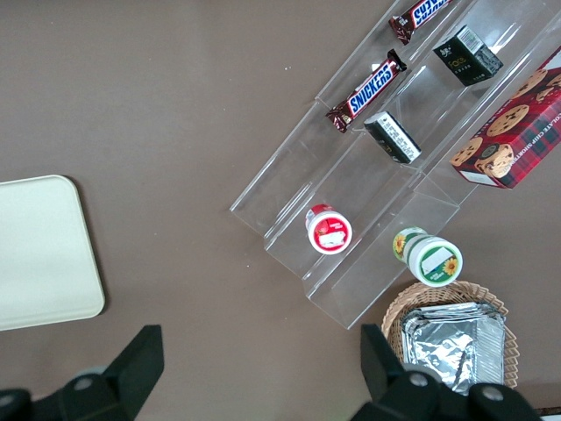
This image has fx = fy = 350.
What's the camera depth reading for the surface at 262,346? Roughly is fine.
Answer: From where the picture was taken, the surface at 262,346 is about 26 inches away.
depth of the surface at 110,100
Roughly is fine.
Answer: The estimated depth of the surface at 110,100 from the camera is 23 inches.
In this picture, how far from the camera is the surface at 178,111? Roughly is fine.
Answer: Seen from the camera, the surface at 178,111 lies at a depth of 23 inches.
